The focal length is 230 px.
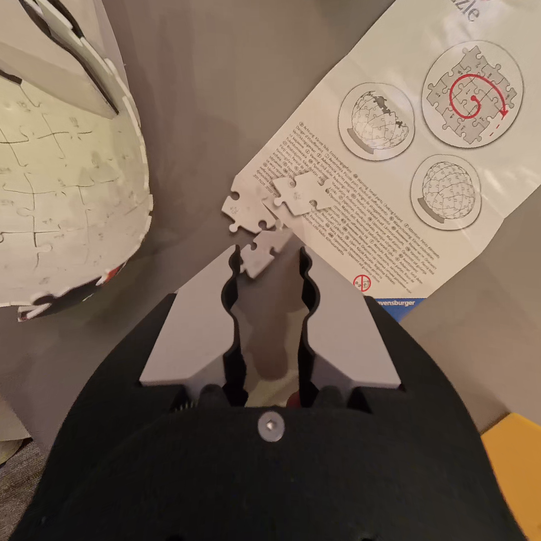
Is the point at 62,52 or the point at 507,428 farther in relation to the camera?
the point at 507,428

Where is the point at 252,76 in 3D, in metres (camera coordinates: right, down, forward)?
(-0.011, -0.125, 0.146)

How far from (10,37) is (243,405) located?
216 mm

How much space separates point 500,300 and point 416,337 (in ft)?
0.201

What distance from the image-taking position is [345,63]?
14.5cm

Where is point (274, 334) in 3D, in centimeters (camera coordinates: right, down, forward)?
(0.2, 4.5, 16.0)

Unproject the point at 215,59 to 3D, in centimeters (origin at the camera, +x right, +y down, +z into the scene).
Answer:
(-3.5, -13.5, 14.5)

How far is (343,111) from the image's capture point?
0.146 metres

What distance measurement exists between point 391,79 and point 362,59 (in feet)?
0.072

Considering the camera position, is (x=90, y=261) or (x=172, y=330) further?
(x=90, y=261)

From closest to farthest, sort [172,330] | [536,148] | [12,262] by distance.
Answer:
[172,330]
[12,262]
[536,148]

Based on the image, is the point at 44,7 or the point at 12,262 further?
the point at 12,262

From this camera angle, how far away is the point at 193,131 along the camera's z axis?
14.9 centimetres

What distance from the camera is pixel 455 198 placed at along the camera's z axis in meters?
0.150

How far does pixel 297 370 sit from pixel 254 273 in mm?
76

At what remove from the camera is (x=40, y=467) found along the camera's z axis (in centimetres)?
91.8

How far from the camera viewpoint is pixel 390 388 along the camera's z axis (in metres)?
0.062

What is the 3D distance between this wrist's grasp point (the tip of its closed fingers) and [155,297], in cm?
8.7

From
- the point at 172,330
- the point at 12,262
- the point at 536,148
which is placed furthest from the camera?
the point at 536,148

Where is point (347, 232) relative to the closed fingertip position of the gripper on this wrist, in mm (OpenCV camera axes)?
(51, -11, 1)

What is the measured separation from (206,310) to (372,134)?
150mm

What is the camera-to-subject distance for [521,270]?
154mm

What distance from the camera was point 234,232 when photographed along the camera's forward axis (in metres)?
0.154

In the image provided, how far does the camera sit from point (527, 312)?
15.6 centimetres

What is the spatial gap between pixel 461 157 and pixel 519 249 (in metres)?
0.073

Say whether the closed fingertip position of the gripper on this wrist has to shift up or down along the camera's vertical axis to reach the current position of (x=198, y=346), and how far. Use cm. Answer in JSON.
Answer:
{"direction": "down", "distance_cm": 3.9}

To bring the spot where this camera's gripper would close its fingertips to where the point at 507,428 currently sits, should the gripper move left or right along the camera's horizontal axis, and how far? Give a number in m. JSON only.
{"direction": "right", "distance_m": 0.160}
